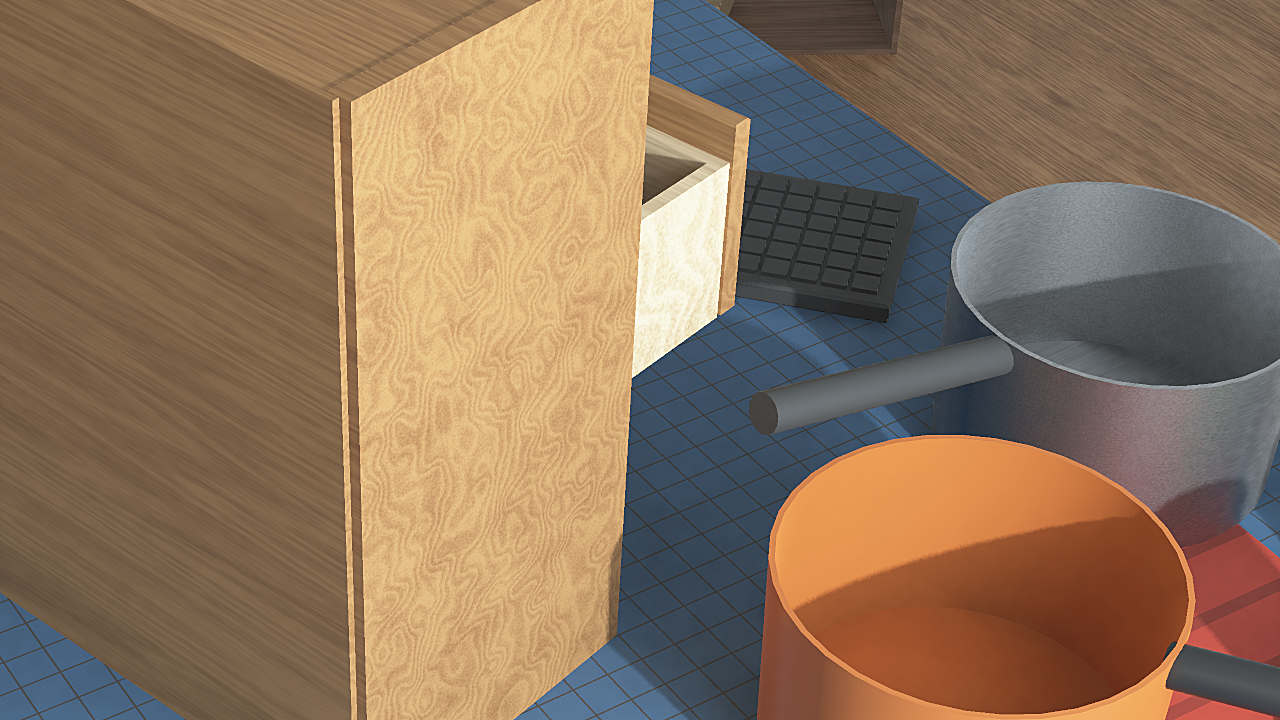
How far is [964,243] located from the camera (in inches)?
54.17

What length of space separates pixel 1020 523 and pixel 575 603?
9.12 inches

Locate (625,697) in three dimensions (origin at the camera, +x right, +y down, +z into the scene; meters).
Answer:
(-0.007, 0.170, 1.225)

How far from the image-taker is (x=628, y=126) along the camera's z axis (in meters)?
1.066

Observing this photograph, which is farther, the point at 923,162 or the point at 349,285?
the point at 923,162

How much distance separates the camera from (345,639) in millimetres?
1070

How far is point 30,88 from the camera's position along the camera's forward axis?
1030mm

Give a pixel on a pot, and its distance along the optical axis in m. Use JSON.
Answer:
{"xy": [1107, 318], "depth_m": 1.471}

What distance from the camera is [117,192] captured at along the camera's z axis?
1024mm

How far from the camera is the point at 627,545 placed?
1319 mm

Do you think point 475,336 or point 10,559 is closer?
point 475,336

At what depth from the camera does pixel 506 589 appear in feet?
3.770

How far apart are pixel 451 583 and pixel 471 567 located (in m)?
0.014

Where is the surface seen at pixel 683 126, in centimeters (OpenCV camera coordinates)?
(2.2, -11.6, 120.3)

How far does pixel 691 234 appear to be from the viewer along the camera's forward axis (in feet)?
3.914

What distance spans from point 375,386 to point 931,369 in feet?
1.200

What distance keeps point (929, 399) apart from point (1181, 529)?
0.590 ft
